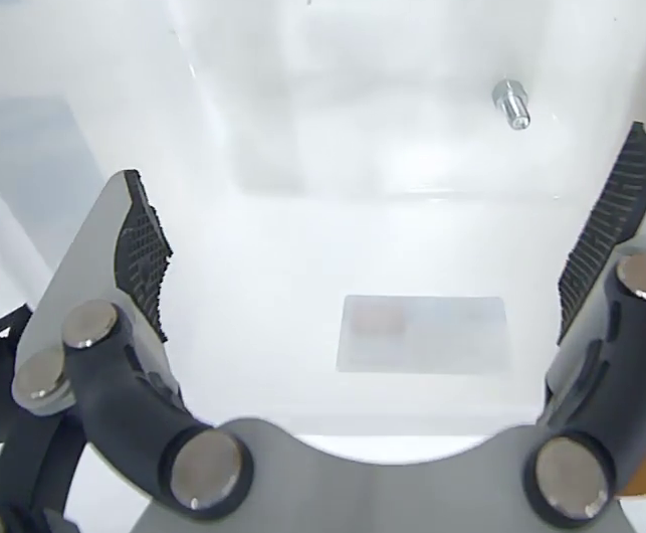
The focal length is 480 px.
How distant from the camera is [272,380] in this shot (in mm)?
177

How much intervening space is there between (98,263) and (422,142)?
13.4 cm

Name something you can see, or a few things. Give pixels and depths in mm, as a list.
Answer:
- small bolt [513,103]: 162 mm

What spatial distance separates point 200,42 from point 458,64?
0.315 feet

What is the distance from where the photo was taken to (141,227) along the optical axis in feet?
0.36

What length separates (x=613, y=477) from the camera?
2.46 inches

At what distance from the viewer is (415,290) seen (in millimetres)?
194

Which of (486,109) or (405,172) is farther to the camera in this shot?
(405,172)

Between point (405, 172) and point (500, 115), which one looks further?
point (405, 172)

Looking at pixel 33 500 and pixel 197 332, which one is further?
pixel 197 332

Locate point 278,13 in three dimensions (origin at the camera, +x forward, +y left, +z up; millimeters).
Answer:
(160, 19, 87)

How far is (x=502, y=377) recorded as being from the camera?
0.548 ft

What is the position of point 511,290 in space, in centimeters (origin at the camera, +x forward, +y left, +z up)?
(19.0, -7.2, -1.1)

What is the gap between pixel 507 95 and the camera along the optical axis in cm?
16.4

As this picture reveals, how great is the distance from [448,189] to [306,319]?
83 millimetres

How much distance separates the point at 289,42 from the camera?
168 mm

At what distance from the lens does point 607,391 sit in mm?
69

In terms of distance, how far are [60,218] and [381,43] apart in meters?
0.11
